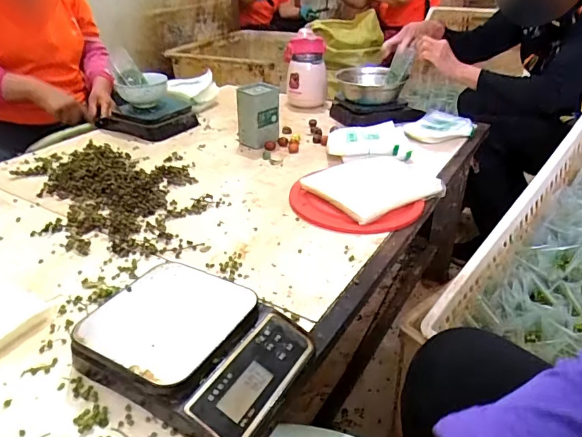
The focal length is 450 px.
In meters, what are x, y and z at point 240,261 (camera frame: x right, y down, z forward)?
(-0.070, 0.061, 0.631)

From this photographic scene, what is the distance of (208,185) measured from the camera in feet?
2.744

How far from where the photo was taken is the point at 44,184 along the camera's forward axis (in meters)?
0.856

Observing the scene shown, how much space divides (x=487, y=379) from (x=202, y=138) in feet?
2.666

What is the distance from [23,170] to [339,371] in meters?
0.807

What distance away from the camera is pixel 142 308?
485 mm

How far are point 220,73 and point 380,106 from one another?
125.3 centimetres

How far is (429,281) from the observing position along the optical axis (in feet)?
4.205

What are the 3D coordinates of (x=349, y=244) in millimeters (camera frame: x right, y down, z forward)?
(88, 38, 660)

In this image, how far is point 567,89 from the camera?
1.018m

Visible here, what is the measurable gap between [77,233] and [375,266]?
46.1 centimetres

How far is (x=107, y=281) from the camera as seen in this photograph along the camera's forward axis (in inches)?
23.71

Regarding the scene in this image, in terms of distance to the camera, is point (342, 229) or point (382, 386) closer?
point (342, 229)

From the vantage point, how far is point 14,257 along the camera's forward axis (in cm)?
65.7

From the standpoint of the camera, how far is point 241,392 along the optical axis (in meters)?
0.419

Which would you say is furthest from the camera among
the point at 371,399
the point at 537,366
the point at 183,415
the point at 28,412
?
the point at 371,399

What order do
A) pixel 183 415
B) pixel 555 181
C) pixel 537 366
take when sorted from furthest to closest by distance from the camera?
pixel 555 181 → pixel 537 366 → pixel 183 415

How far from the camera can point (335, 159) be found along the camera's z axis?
0.903m

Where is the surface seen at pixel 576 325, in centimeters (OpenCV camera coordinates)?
(44.7, 16.7, 68.3)

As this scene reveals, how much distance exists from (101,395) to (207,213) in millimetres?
366

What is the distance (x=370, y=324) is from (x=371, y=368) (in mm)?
128

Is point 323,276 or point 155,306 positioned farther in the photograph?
point 323,276

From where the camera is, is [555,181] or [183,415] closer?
[183,415]
